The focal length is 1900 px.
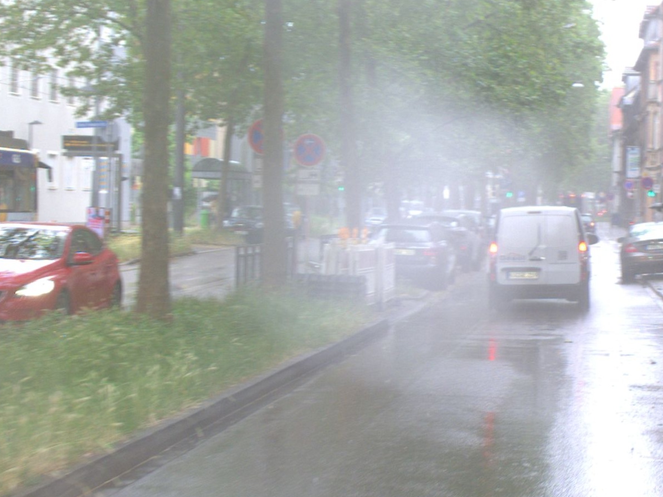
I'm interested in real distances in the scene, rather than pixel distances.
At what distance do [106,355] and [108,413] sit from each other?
10.0ft

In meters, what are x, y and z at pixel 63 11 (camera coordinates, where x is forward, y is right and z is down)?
(55.09, -7.76, -6.84)

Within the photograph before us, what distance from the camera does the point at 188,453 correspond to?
1299 cm

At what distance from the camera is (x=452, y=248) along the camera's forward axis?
1528 inches

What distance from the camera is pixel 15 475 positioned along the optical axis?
9912mm

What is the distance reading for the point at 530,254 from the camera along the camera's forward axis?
104 ft

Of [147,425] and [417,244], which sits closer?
[147,425]

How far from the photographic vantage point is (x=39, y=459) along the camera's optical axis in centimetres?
1013

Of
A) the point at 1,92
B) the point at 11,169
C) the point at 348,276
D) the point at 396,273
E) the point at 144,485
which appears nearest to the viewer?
the point at 144,485

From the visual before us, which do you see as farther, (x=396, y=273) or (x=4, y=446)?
(x=396, y=273)

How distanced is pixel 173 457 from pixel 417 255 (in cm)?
2626

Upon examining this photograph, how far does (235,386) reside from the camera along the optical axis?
1587 centimetres

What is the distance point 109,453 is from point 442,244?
2762cm

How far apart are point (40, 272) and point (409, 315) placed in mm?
10177

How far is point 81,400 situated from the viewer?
38.8ft

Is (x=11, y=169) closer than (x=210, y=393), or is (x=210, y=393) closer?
(x=210, y=393)

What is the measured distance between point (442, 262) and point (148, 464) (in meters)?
26.9

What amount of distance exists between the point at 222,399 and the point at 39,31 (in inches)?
1656

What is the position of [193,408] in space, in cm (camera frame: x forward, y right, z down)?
(1427, -104, 119)

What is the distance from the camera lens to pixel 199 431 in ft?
44.4

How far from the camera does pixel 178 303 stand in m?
19.1

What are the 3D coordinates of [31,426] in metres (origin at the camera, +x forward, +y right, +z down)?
(10.34, -1.63, 0.97)

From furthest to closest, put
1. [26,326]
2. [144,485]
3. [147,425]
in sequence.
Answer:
[26,326] → [147,425] → [144,485]
